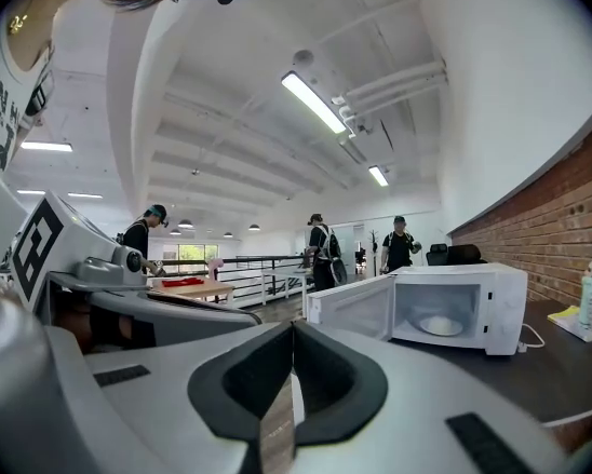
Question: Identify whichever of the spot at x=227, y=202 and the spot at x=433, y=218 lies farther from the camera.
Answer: The spot at x=227, y=202

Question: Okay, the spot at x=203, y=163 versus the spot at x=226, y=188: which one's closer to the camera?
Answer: The spot at x=203, y=163

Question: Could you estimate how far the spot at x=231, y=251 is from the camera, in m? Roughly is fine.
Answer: Roughly 5.4 metres

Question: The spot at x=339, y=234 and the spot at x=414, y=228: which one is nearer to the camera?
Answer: The spot at x=414, y=228

